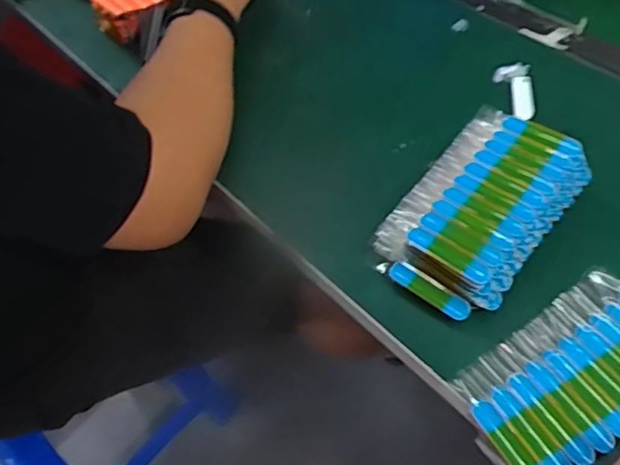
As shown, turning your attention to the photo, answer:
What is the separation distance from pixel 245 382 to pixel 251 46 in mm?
626

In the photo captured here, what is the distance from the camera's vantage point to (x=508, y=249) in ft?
1.344

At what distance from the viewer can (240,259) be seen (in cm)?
66.7

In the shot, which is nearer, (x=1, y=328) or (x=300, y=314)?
(x=1, y=328)

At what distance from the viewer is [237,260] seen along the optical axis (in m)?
0.665

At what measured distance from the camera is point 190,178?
65.0cm

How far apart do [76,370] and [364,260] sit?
42.3cm

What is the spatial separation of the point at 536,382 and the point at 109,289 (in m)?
0.417

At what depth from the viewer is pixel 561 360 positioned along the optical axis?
392 millimetres

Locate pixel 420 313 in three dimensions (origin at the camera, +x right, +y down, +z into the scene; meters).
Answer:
(0.078, 0.058, 0.424)

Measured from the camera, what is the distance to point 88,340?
26.15 inches

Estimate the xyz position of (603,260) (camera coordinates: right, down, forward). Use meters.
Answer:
(0.217, 0.021, 0.442)

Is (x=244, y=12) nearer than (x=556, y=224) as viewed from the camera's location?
No

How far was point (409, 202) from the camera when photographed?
1.440ft

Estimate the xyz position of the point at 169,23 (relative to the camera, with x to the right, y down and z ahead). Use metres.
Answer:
(-0.133, -0.198, 0.568)

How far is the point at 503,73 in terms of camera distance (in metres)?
0.572

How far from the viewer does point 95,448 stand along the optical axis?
3.792 ft

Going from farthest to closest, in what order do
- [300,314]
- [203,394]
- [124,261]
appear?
1. [203,394]
2. [300,314]
3. [124,261]

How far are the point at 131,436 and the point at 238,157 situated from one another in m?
0.830

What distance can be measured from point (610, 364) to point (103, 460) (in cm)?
105.2

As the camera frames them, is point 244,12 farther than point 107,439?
No

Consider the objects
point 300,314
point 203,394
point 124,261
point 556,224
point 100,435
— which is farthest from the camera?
point 100,435

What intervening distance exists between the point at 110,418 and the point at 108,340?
0.531 metres
